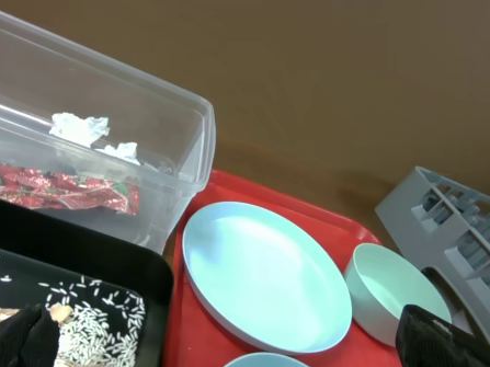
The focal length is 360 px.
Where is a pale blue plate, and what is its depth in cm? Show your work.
Position in the image: (266, 279)
Edge pixels: (197, 212), (331, 346)
Span in the image = √((331 - 197)² + (346 - 212)²) = 190 px
Real span ≈ 18.2 cm
Distance from the camera = focal length · real span / span in the image = 360 · 18.2 / 190 = 34.5 cm
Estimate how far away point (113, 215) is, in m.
0.27
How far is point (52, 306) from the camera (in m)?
0.25
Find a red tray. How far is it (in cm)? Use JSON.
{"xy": [360, 366], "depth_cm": 32.7}
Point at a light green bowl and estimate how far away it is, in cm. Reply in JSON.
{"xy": [388, 285], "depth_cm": 43.1}
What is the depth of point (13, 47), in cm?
35.8
